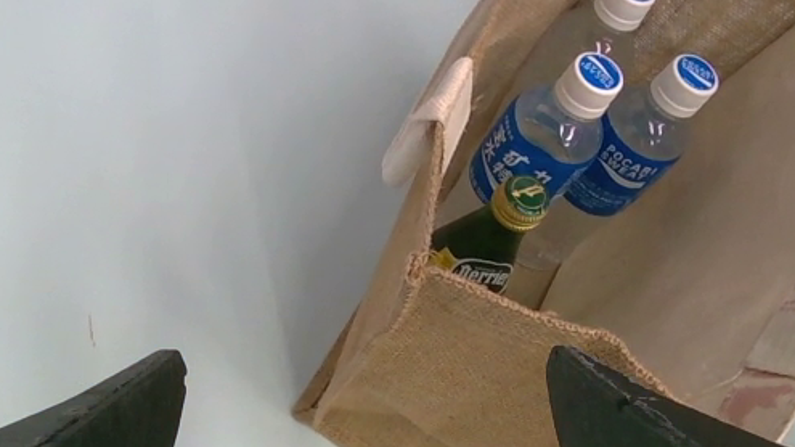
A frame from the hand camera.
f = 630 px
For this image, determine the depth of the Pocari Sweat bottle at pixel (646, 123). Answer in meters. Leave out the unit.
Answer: 0.377
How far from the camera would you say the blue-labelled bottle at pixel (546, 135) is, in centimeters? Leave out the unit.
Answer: 36.2
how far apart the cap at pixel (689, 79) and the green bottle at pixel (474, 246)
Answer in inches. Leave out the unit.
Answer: 6.0
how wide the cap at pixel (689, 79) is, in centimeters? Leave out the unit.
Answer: 3.5
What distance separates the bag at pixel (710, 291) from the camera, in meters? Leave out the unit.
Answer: 0.338
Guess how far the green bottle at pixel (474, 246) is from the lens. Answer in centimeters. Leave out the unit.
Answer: 35.4
